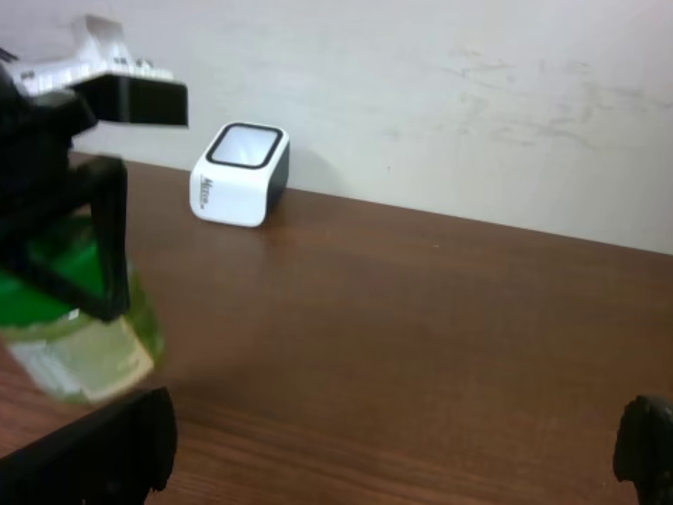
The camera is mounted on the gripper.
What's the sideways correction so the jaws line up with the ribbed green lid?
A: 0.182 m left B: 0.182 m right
A
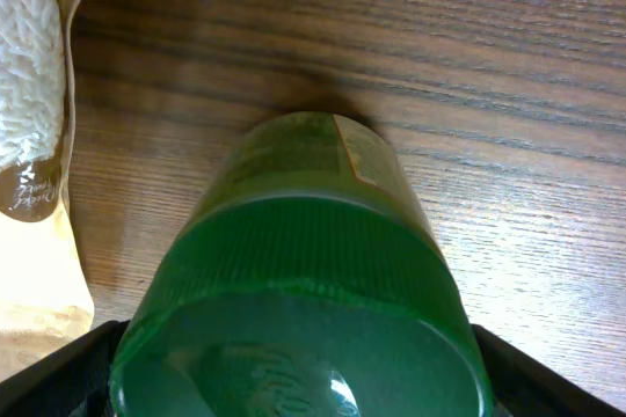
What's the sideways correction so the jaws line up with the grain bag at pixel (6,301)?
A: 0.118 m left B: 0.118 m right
A
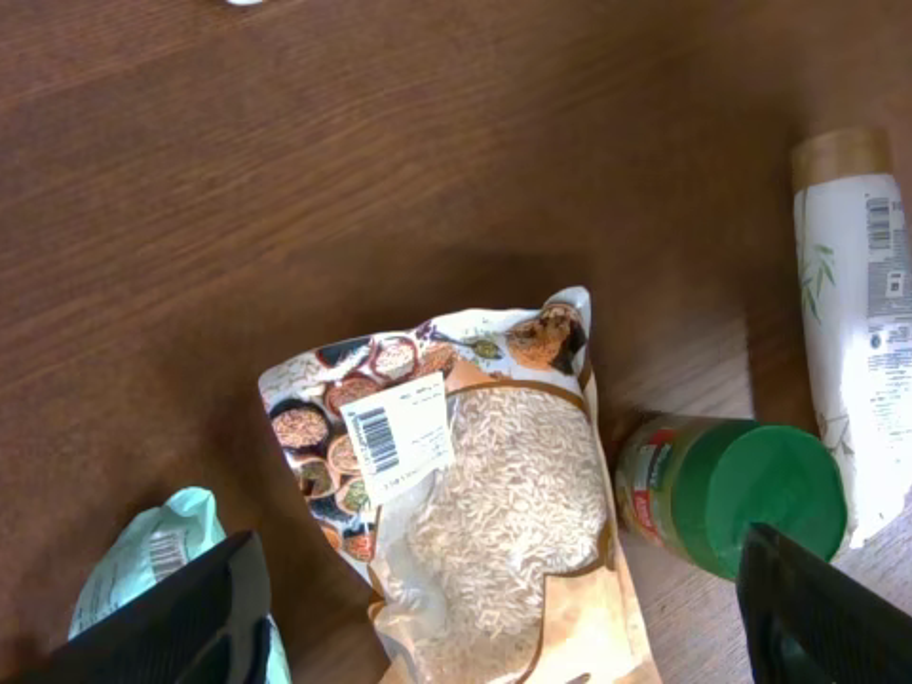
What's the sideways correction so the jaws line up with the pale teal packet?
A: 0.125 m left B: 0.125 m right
A
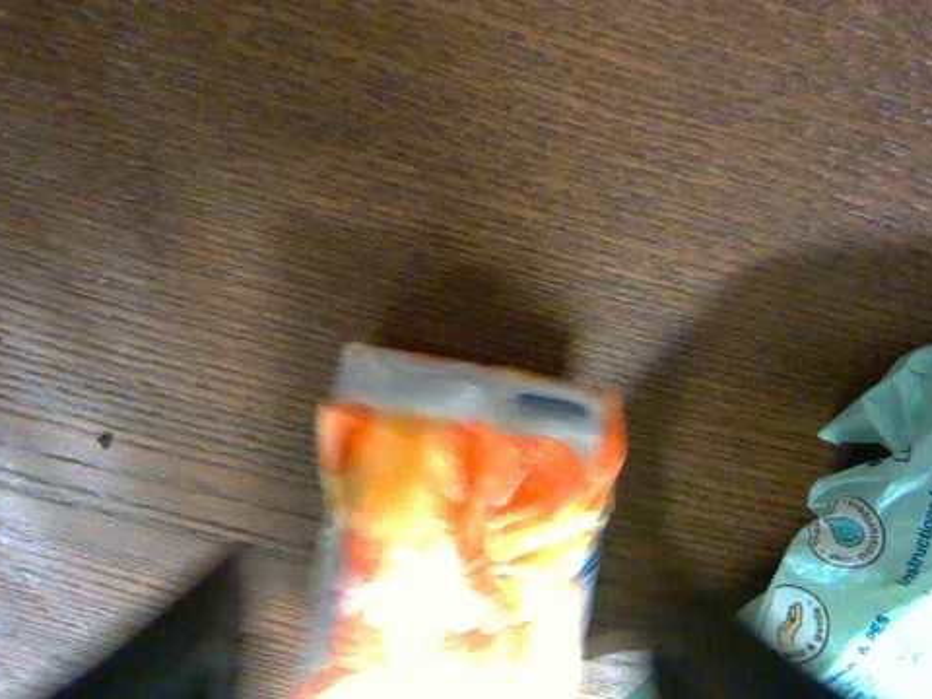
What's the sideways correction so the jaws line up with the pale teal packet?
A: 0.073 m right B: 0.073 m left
A
